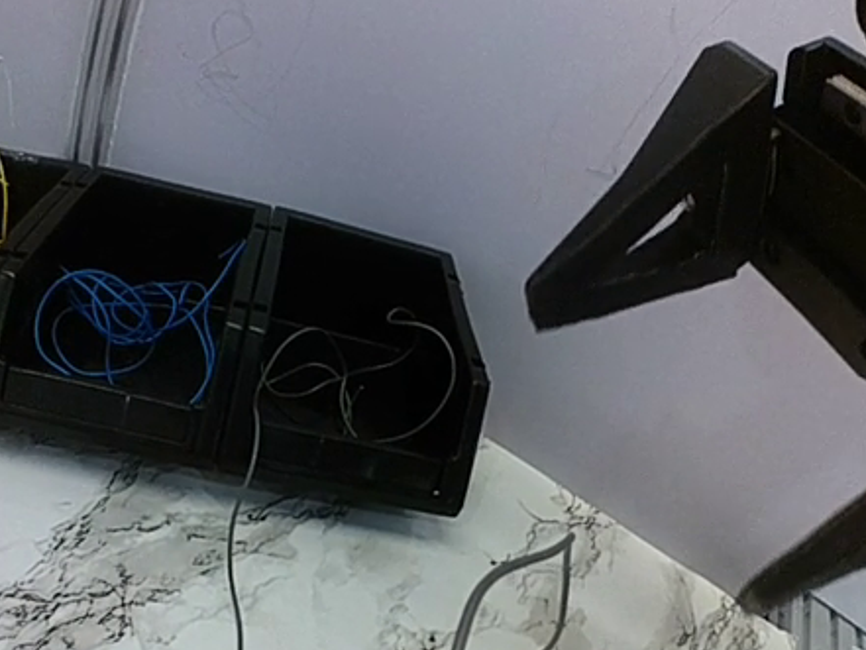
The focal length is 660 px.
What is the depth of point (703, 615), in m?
0.368
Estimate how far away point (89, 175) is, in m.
0.344
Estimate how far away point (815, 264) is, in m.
0.147
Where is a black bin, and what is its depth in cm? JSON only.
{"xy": [348, 283], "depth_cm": 42.5}
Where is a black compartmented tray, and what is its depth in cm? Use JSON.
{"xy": [130, 226], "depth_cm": 37.8}
